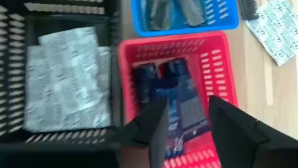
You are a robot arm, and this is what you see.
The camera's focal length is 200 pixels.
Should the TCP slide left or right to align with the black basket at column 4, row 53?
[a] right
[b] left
b
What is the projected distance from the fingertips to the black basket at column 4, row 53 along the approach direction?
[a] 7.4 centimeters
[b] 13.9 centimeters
a
